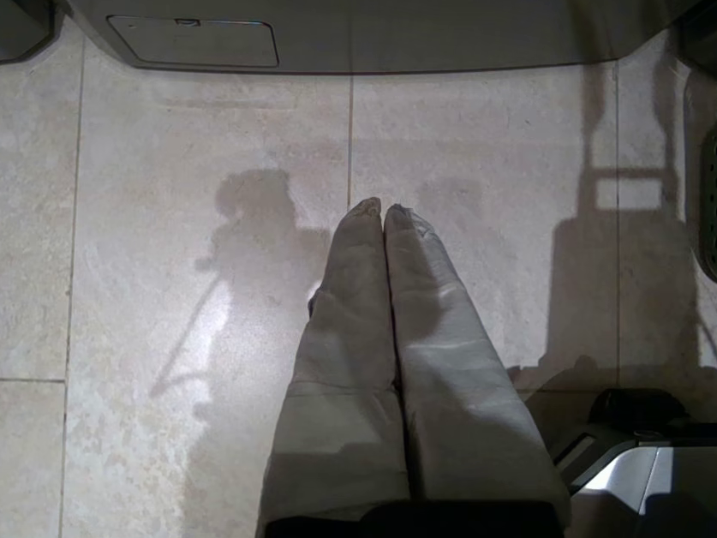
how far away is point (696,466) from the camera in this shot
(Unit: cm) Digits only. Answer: 44.5
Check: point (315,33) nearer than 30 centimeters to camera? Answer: no
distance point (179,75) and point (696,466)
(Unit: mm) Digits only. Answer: 659
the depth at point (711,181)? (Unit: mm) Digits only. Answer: 678
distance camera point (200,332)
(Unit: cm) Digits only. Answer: 67.0
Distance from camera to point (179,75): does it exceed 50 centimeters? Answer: yes
